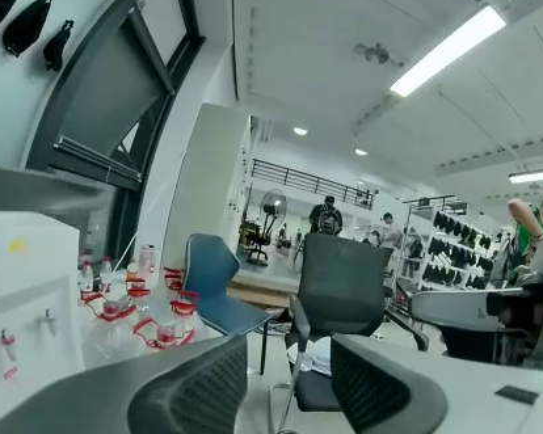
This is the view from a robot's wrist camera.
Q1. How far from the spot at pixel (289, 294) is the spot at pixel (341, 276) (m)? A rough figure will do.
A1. 1.70 m

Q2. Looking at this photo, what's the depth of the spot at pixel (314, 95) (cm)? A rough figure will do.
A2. 250 cm

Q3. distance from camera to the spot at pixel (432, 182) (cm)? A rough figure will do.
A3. 336 cm

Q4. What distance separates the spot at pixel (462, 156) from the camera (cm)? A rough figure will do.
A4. 242 cm

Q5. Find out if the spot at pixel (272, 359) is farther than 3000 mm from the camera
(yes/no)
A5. No

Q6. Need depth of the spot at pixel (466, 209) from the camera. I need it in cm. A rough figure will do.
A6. 341 cm

